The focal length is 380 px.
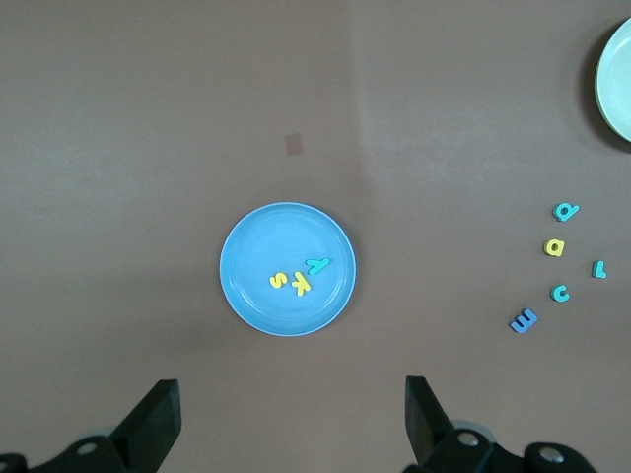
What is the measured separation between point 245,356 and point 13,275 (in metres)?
0.377

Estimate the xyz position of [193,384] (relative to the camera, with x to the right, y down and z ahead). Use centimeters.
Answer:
(-19.6, 22.6, 59.8)

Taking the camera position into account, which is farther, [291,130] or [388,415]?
[388,415]

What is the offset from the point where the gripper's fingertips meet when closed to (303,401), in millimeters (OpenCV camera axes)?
(-14, 191, 435)

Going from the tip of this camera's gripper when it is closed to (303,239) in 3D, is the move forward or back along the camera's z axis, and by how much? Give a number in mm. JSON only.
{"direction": "forward", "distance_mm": 405}

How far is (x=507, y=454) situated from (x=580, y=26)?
65.2 centimetres

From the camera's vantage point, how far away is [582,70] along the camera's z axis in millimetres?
547

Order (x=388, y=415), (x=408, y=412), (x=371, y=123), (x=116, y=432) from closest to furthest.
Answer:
(x=116, y=432) < (x=408, y=412) < (x=371, y=123) < (x=388, y=415)

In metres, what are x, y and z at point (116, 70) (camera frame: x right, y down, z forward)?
(-0.293, -0.248, 0.550)

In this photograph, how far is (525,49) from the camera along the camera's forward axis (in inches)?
21.44

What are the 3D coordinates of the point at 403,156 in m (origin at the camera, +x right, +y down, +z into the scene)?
(0.125, -0.125, 0.561)

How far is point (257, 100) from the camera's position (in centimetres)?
55.4

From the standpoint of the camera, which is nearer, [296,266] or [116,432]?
[116,432]

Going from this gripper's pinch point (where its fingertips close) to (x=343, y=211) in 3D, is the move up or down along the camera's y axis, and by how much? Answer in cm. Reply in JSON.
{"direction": "up", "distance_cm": 10.6}

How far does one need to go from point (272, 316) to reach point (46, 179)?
15.58 inches

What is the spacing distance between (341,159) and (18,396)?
629mm

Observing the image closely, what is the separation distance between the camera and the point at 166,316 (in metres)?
0.587

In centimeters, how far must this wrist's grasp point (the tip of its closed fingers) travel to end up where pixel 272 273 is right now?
41.3

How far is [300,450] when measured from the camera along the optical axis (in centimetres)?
60.8

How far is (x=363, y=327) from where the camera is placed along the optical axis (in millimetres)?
587

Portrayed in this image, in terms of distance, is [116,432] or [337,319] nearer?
[116,432]

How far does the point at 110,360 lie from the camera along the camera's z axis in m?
0.594

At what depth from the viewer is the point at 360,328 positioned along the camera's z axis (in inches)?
23.12

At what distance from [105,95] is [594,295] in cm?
79.2

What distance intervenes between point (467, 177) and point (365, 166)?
15.3 cm

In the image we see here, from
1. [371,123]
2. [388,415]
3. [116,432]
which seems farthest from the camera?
[388,415]

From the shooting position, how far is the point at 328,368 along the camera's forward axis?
0.594 m
